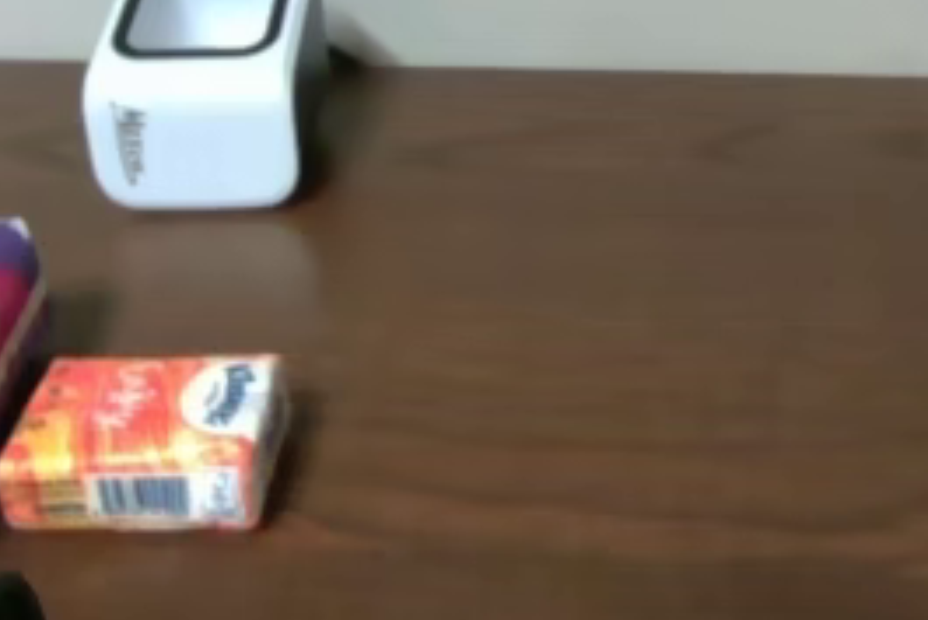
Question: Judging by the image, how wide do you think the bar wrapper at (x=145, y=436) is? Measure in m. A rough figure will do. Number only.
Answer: 0.05

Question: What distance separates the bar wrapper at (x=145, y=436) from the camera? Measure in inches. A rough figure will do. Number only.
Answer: 12

